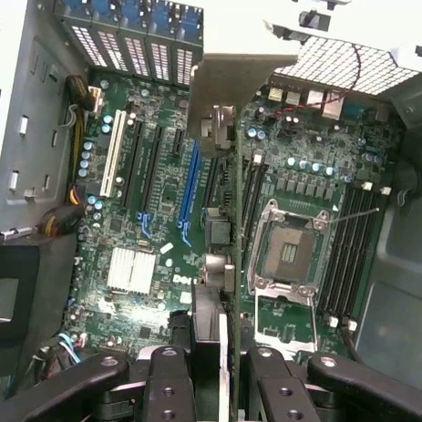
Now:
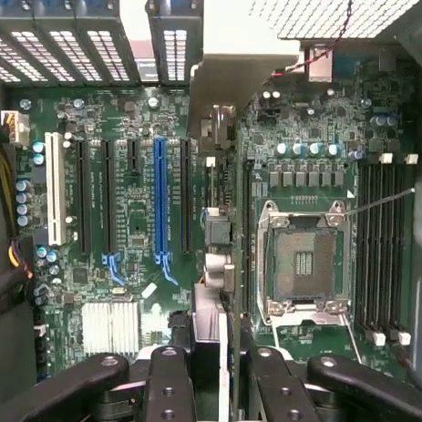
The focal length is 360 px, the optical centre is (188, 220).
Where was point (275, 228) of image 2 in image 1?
[273, 221]
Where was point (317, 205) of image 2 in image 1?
[308, 210]
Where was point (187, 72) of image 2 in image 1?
hidden
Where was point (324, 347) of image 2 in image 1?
[290, 321]
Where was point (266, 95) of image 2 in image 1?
[288, 119]
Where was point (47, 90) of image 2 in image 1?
[123, 77]
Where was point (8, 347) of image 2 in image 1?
[62, 261]
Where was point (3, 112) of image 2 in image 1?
[89, 87]
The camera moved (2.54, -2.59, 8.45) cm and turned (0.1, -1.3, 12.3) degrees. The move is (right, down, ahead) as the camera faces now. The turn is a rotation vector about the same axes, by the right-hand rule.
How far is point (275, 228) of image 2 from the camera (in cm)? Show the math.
Match in image 1: (273, 221)
Lens distortion: small
Corrected for the turn = (273, 221) rotated by (-0.1, 1.3, -12.3) degrees = (280, 203)
Disparity in y = 203 - 228 = -25 px
Pixels from centre = 203 - 220 = -17 px
Depth = (focal length · move down - pixels from centre · move ahead) / disparity = (360 · (-2.59) - (-17) · 8.45) / (-25) = (-932.4 - (-143.65)) / (-25) = -788.75 / (-25) = 31.6 cm
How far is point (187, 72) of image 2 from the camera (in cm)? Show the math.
Match in image 1: hidden, so can't triangulate
Estimated depth ≈ 26.6 cm
